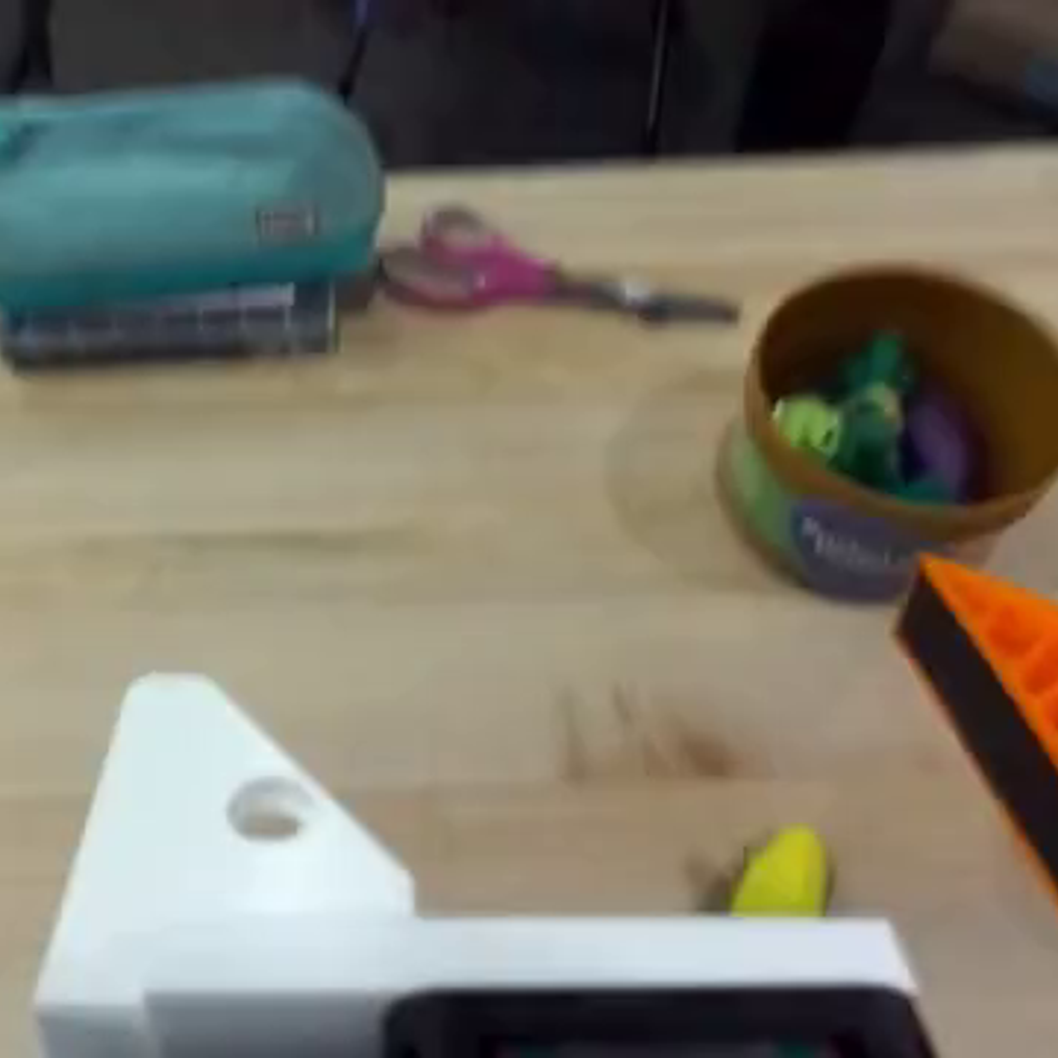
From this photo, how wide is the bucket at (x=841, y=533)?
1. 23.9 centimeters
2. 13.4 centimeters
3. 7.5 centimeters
2
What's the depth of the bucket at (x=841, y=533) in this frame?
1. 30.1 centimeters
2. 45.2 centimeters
2
